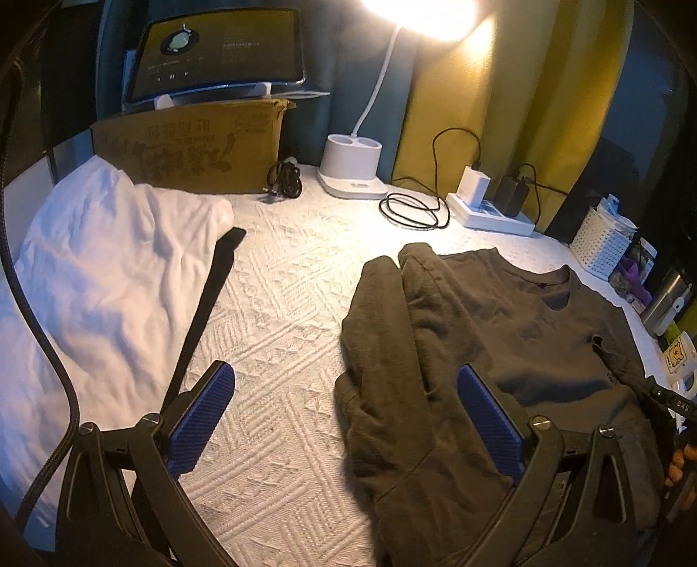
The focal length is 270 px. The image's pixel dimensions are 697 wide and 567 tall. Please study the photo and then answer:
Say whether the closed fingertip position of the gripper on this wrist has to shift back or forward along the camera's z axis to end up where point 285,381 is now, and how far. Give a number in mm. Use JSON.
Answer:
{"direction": "forward", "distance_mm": 38}

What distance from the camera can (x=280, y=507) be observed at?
0.358 ft

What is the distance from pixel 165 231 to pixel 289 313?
5.52 inches

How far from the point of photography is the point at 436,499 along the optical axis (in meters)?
0.11

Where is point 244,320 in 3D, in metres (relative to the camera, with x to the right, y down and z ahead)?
(-0.079, 0.025, 0.196)

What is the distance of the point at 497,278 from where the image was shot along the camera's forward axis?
0.960 ft

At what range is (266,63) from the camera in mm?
247

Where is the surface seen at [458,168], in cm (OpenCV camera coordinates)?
(18.9, -20.2, 39.2)

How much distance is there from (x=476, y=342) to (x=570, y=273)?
0.29 m

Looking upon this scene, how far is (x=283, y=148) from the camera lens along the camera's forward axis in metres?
0.41

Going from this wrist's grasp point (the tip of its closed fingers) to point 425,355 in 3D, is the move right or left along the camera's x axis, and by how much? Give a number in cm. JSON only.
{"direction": "right", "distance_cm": 5.8}

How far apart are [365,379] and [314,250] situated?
156 millimetres

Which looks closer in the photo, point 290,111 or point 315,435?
point 315,435

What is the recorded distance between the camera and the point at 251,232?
0.27m

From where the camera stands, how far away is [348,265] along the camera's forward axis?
26.5 centimetres

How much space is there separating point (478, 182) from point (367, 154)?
0.18 meters

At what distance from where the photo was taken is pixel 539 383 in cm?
18.1

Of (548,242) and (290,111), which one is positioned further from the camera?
(548,242)

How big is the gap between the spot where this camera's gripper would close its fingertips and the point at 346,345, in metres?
0.06

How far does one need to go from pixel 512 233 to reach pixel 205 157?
0.50 meters

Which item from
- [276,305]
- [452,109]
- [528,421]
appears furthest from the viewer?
[452,109]

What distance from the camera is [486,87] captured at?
26.5 centimetres

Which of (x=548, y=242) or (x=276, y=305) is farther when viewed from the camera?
(x=548, y=242)

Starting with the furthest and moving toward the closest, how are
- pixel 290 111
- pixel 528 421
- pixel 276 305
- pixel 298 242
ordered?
pixel 290 111
pixel 298 242
pixel 276 305
pixel 528 421

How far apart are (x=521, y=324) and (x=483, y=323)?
2.19 inches

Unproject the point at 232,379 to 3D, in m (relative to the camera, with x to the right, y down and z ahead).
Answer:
(-0.050, 0.040, 0.104)

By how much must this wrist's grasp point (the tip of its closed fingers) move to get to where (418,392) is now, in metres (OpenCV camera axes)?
(0.046, 0.032, 0.027)
